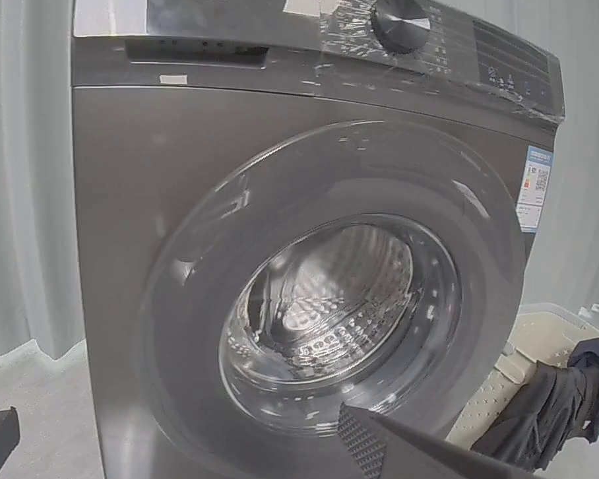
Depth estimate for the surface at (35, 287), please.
0.721 meters.
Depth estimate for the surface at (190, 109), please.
0.275 meters.
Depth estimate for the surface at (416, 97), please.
0.343 meters.
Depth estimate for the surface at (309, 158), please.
0.298 meters.
